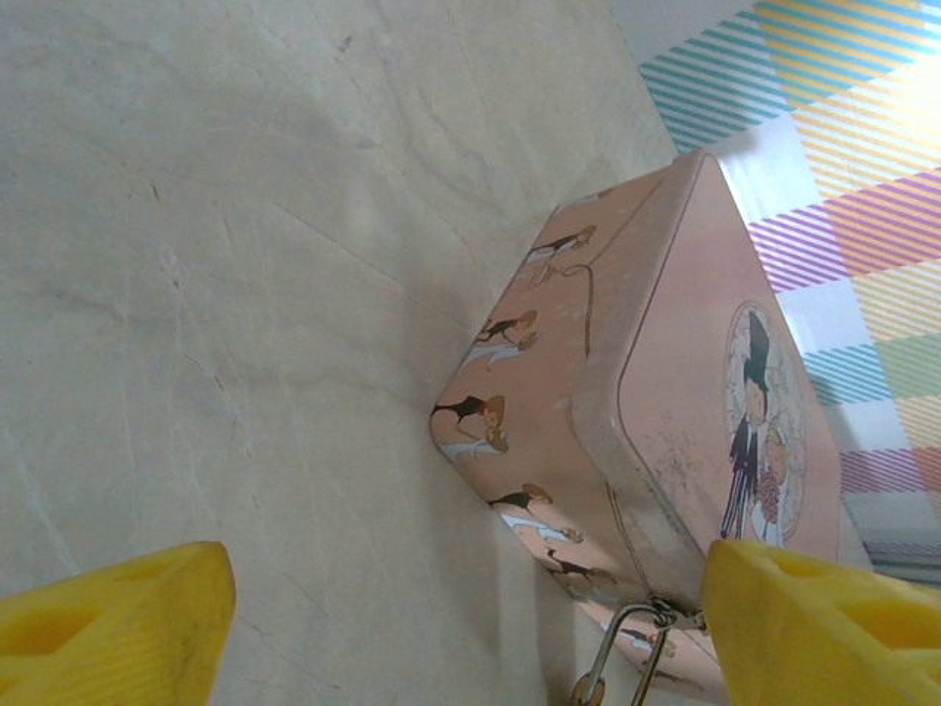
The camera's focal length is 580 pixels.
Would a small pan to the right move the tin seen at (662,383) closer to the edge of the picture?

No

Someone directly behind the camera, looking where it looks, wants to face the shackle. Should they turn right or left?

Right

